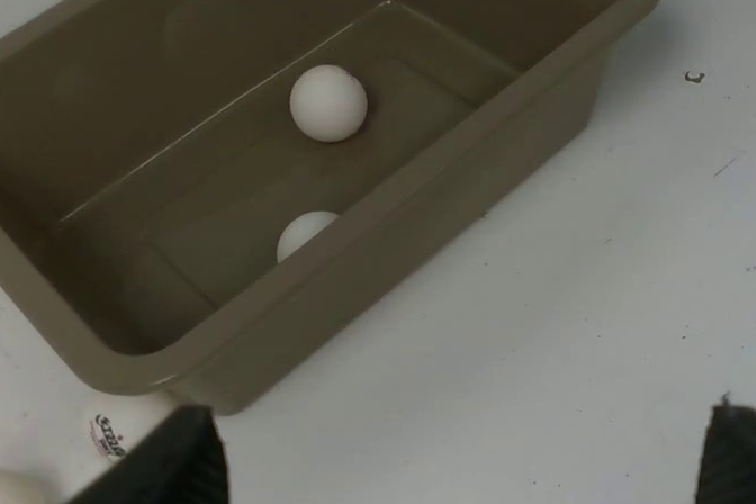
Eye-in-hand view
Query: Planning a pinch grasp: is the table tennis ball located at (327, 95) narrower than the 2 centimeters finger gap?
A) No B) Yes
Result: A) No
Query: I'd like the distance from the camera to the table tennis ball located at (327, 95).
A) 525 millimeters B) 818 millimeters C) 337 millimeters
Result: A) 525 millimeters
